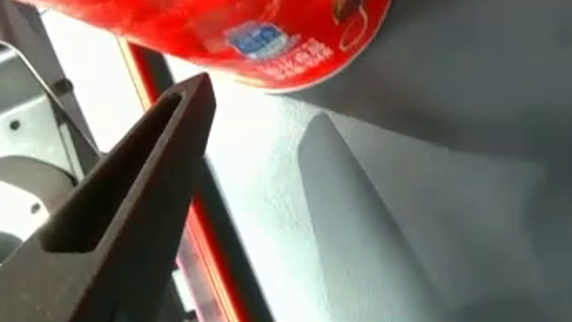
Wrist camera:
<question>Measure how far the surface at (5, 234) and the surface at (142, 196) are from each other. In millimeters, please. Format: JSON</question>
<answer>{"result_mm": 271}</answer>
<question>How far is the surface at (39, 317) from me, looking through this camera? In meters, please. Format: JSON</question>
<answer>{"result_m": 0.075}</answer>
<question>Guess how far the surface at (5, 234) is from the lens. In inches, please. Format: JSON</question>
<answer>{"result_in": 13.0}</answer>
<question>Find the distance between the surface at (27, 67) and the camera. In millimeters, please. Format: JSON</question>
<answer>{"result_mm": 353}</answer>
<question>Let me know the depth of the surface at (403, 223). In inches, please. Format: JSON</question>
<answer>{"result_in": 5.6}</answer>
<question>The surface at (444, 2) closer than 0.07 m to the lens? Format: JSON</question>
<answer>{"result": false}</answer>
